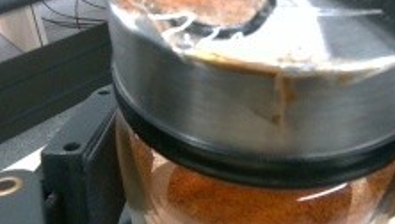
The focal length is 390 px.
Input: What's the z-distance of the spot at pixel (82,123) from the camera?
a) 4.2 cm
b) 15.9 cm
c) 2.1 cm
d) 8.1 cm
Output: d)
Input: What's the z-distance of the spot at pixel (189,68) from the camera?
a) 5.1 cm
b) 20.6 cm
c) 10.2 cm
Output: a)
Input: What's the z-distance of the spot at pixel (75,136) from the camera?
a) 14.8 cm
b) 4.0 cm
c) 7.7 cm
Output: c)
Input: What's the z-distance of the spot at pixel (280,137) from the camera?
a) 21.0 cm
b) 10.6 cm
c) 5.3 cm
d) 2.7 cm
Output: c)
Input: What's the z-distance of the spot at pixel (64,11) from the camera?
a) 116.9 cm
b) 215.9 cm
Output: b)
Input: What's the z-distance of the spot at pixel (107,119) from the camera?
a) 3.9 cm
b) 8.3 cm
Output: b)
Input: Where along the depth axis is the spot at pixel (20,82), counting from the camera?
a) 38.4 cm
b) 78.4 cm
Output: a)
